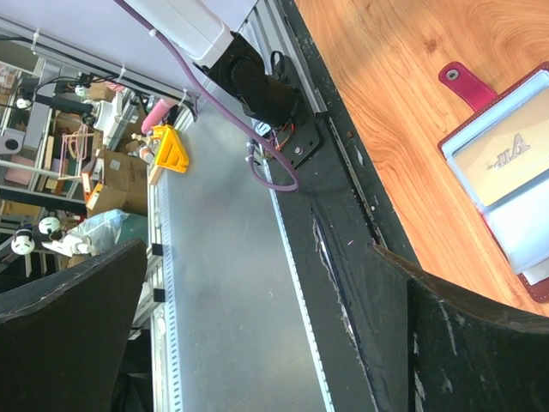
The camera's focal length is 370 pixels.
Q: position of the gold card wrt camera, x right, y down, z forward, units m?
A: (0.206, -0.053, 0.270)
